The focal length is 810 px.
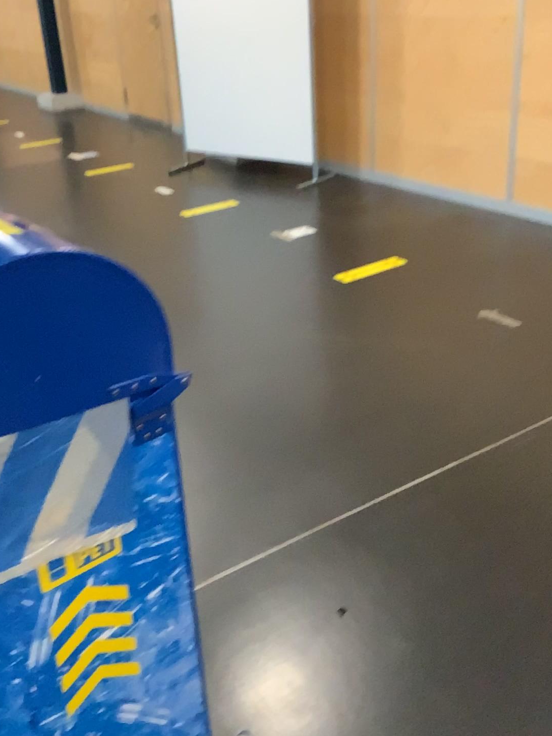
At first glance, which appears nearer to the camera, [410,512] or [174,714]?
[174,714]

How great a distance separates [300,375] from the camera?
9.97 ft

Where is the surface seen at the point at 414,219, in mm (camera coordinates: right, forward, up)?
(768, 4490, 823)

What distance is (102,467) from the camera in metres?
1.14

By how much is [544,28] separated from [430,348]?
2.04 meters

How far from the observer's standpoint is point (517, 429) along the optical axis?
2634mm

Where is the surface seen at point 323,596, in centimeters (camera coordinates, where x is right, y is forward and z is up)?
(11, 200, -55)

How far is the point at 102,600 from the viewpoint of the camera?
124 cm

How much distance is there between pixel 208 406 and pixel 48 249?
183cm

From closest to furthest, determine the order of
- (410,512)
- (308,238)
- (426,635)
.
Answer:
(426,635)
(410,512)
(308,238)

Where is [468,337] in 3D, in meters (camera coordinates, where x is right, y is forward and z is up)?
(0.76, 3.27, 0.12)

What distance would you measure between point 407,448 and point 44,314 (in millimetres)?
1758

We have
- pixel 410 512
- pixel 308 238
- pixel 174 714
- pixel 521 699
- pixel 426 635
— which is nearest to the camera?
pixel 174 714

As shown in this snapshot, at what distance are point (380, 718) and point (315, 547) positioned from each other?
555 millimetres

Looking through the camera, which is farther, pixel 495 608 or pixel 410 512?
pixel 410 512

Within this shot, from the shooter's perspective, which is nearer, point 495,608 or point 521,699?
point 521,699

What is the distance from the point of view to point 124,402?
113cm

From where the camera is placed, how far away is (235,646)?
187 cm

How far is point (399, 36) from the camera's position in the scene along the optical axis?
4.88 m

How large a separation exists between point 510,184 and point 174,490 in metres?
3.88

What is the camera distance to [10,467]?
1.05 meters

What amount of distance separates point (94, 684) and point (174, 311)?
2525mm

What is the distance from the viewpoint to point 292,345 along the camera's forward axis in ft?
10.7
